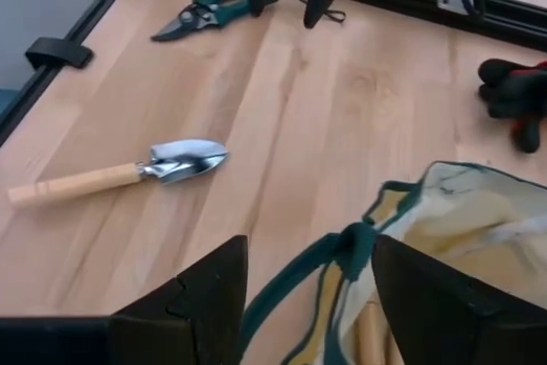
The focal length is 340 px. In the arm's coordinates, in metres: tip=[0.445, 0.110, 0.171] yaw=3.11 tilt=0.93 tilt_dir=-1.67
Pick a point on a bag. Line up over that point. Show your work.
Bag: at (488, 221)
Spot straight below the gripper: (267, 337)
Offset right in the picture ≈ 0.110 m
Offset up in the picture ≈ 0.041 m
Picture right, in the arm's axes = (cos(yaw), sin(yaw)) = (cos(3.11), sin(3.11)) = (-1.000, 0.032)
Picture up, in the arm's axes = (-sin(yaw), cos(yaw)) = (-0.032, -1.000)
Move = offset right × picture right + offset up × picture up = 0.110 × (-1.000, 0.032) + 0.041 × (-0.032, -1.000) = (-0.111, -0.037) m
Target = tip + move = (0.445, 0.110) + (-0.111, -0.037) = (0.334, 0.073) m
Length of the move = √((-0.111)² + (-0.037)²) = 0.117 m
Lined up before moving (within 0.02 m)? 0.117 ≥ 0.02, so no
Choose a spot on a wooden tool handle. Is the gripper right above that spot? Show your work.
Wooden tool handle: at (63, 188)
Spot straight below the gripper: (267, 337)
Offset right in the picture ≈ -0.169 m
Offset up in the picture ≈ 0.104 m
Picture right, in the arm's axes = (cos(yaw), sin(yaw)) = (cos(3.11), sin(3.11)) = (-1.000, 0.032)
Picture up, in the arm's axes = (-sin(yaw), cos(yaw)) = (-0.032, -1.000)
Move = offset right × picture right + offset up × picture up = -0.169 × (-1.000, 0.032) + 0.104 × (-0.032, -1.000) = (0.166, -0.109) m
Target = tip + move = (0.445, 0.110) + (0.166, -0.109) = (0.611, 0.001) m
Length of the move = √(0.166² + (-0.109)²) = 0.199 m
Lined up (within 0.02 m)? 0.199 ≥ 0.02, so no
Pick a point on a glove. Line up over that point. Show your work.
Glove: at (526, 93)
Spot straight below the gripper: (267, 337)
Offset right in the picture ≈ 0.271 m
Offset up in the picture ≈ 0.241 m
Picture right, in the arm's axes = (cos(yaw), sin(yaw)) = (cos(3.11), sin(3.11)) = (-1.000, 0.032)
Picture up, in the arm's axes = (-sin(yaw), cos(yaw)) = (-0.032, -1.000)
Move = offset right × picture right + offset up × picture up = 0.271 × (-1.000, 0.032) + 0.241 × (-0.032, -1.000) = (-0.279, -0.232) m
Target = tip + move = (0.445, 0.110) + (-0.279, -0.232) = (0.166, -0.122) m
Length of the move = √((-0.279)² + (-0.232)²) = 0.363 m
Lined up before moving (within 0.02 m)? 0.363 ≥ 0.02, so no
